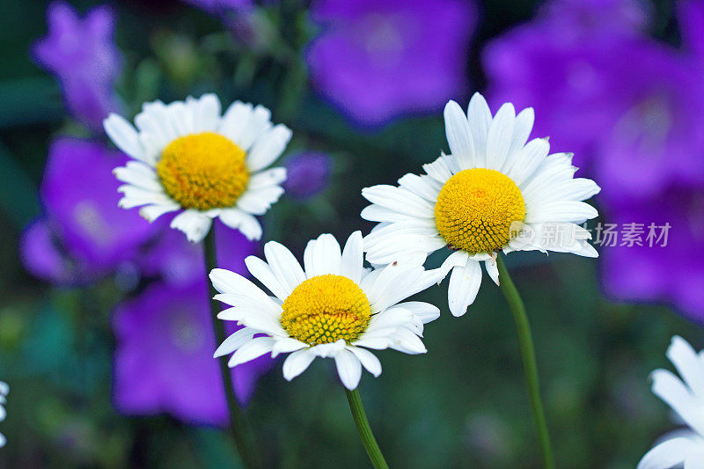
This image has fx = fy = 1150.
the out-of-focus purple bloom at (174, 356) width estimate - 5 cm
grip width for the white daisy with drooping petal at (481, 201) - 4 cm
the out-of-focus purple bloom at (174, 356) vs the yellow pollen disc at (203, 171) nearer camera - the yellow pollen disc
